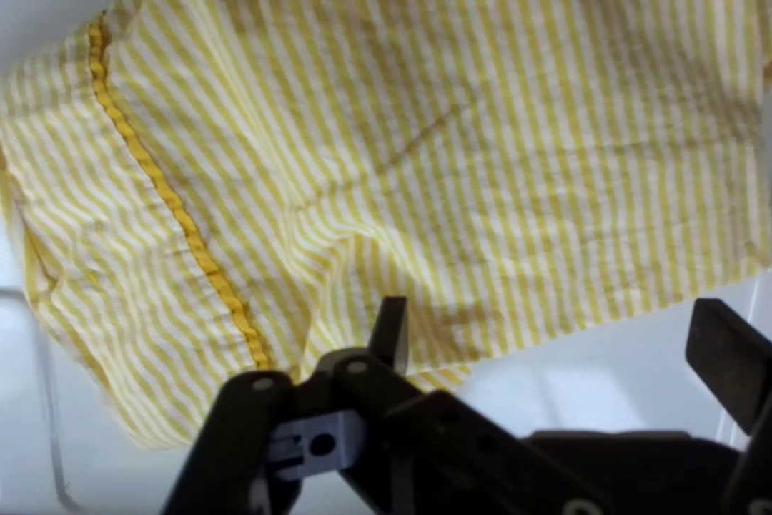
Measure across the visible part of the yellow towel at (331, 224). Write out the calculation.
Physical size ≈ 36.5 cm
Endpoints: (5, 224), (770, 224)
Size in the image = 770 − 5 = 765 px
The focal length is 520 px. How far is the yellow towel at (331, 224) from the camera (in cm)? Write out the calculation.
Distance from the camera = focal length × physical size ÷ size in the image = 520 × 36.5 ÷ 765 = 24.8 cm
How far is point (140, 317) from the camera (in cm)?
26.1
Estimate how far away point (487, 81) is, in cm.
22.8
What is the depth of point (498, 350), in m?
0.261
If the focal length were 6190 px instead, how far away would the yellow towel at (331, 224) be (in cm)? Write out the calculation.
Distance from the camera = focal length × physical size ÷ size in the image = 6190 × 36.5 ÷ 765 = 295.3 cm
